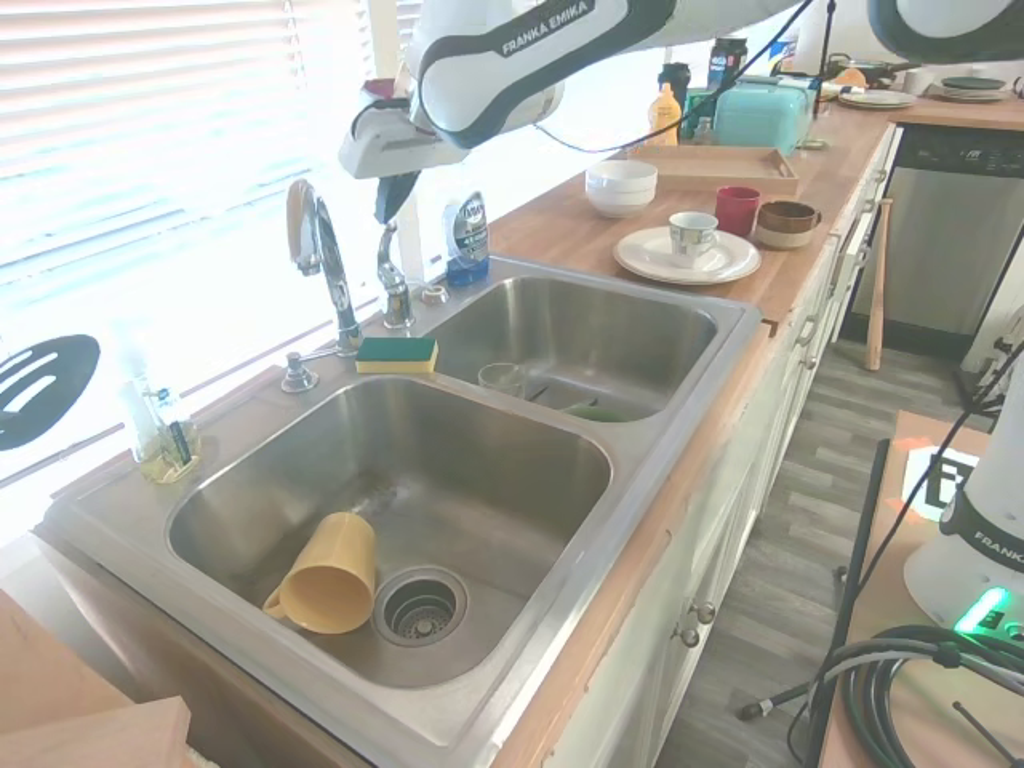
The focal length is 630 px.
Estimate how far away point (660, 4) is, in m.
0.502
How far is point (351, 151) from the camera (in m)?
0.718
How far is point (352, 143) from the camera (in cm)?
71.3
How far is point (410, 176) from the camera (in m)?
0.822
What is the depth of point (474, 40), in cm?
56.9
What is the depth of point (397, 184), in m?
0.816
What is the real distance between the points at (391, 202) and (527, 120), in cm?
25.8
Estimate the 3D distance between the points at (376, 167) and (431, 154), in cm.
8.6
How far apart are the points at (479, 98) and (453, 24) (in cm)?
12.8
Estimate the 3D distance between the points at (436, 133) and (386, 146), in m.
0.063
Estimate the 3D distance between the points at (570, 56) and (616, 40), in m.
0.041
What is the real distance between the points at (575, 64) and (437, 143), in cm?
29.1
